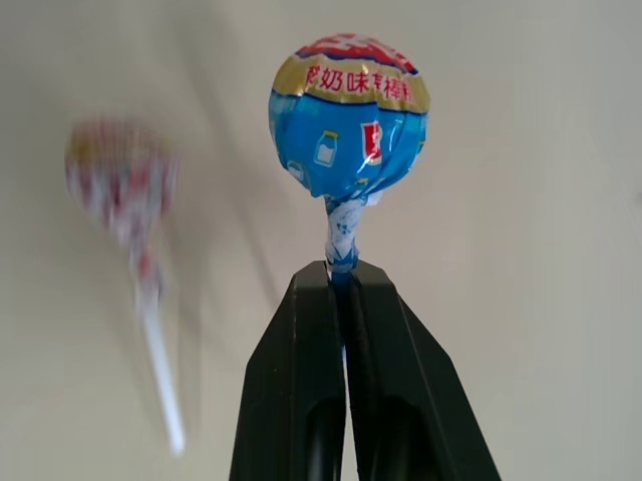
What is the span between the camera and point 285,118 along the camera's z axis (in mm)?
77

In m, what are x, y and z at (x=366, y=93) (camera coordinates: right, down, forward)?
(0.010, -0.027, 0.073)

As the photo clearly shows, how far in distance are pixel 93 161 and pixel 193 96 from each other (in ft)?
0.12

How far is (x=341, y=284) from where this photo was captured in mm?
84

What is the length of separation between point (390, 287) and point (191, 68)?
10.0cm

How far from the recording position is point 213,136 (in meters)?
0.13

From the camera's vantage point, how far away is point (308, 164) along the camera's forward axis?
0.251 ft

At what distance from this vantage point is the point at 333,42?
0.08 meters

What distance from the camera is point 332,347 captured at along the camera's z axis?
6.5cm

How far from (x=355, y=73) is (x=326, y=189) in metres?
0.02

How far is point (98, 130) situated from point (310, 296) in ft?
0.28

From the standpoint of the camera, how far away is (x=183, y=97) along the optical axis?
5.06 inches

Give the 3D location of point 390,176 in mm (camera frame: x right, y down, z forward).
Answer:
(15, -12, 78)

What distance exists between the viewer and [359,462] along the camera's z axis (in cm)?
6.8

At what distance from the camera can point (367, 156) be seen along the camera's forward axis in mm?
75

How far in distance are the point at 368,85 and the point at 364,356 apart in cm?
4.9

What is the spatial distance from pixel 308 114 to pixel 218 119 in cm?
6.6

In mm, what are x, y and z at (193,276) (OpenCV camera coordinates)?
(-41, 12, 133)
